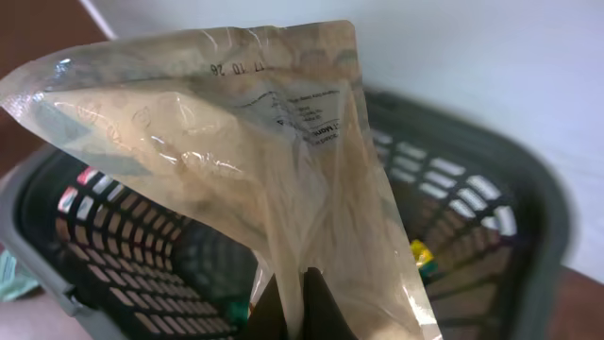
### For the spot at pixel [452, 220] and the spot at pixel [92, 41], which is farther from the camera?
The spot at pixel [92, 41].

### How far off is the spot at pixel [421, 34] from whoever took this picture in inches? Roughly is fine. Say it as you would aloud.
Twelve inches.

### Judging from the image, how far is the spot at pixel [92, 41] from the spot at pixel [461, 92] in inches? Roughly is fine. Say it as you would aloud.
Thirty-seven inches.

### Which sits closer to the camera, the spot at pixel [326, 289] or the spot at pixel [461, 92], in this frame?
The spot at pixel [326, 289].

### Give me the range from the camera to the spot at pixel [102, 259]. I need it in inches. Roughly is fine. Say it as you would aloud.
Thirteen inches.

